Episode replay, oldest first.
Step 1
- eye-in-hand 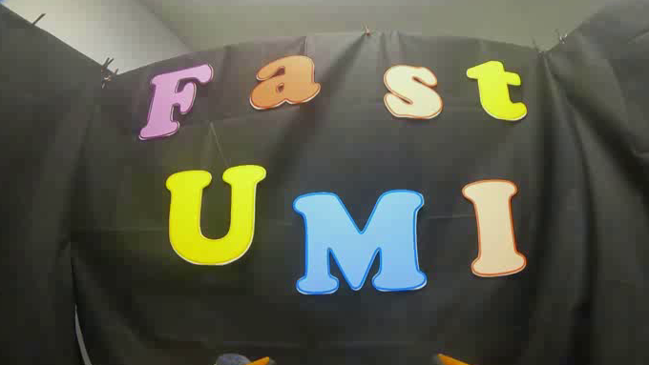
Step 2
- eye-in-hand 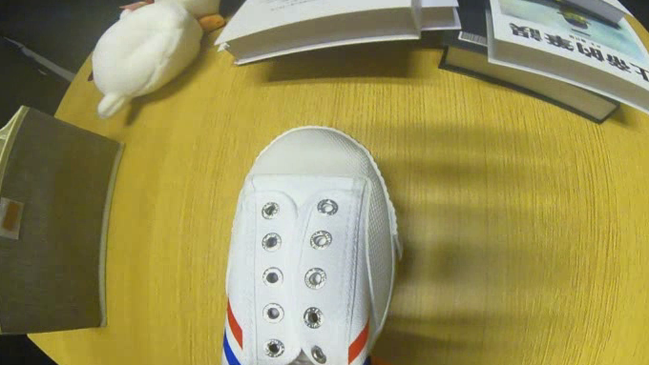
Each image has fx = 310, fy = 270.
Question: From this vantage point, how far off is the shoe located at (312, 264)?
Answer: about 12.5 centimetres

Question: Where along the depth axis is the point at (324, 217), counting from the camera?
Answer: about 13.2 centimetres

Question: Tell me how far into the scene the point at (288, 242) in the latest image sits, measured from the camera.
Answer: about 13.2 centimetres

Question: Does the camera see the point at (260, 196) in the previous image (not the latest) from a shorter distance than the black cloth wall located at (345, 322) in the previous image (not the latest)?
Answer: no

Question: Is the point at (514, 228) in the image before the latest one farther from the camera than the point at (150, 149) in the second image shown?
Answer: yes

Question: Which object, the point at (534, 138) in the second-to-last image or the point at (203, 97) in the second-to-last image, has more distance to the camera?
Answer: the point at (203, 97) in the second-to-last image

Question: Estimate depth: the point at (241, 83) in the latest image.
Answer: about 33.4 centimetres

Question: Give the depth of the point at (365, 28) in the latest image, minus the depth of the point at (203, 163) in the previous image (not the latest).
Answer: -76.4 centimetres

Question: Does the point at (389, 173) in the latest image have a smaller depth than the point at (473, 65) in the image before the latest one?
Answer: yes

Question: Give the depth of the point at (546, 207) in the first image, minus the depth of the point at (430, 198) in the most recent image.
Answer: 57.9 centimetres

